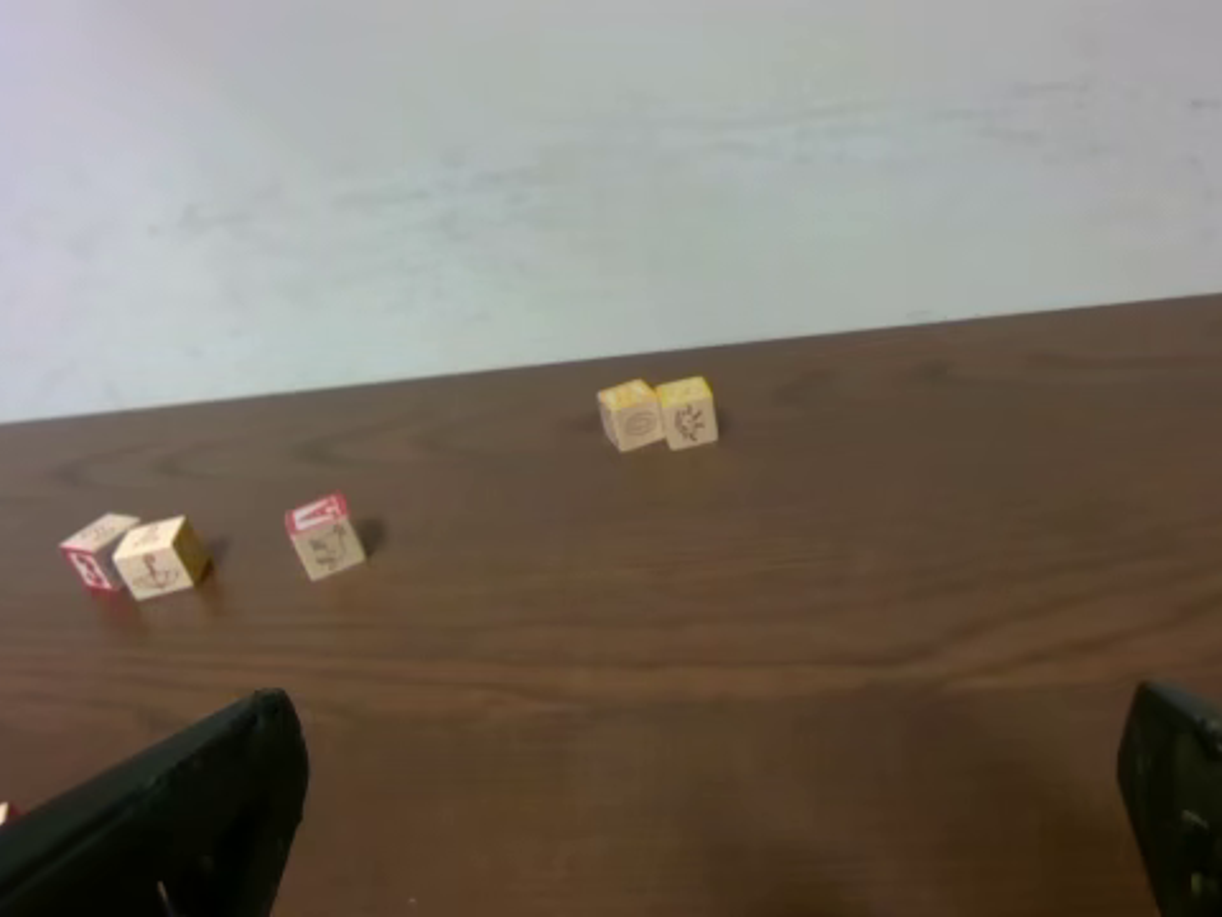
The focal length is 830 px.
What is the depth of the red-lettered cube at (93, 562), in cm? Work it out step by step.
Real span ≈ 4.0 cm
Endpoints: (87, 588), (104, 516)
Apparent span = √((104 − 87)² + (588 − 516)²) = 74 px
Distance = focal length × real span ÷ apparent span = 830 × 4.0 ÷ 74 = 44.9 cm
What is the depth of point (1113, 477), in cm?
40.6
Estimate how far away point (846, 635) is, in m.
0.340
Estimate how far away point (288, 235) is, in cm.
59.0
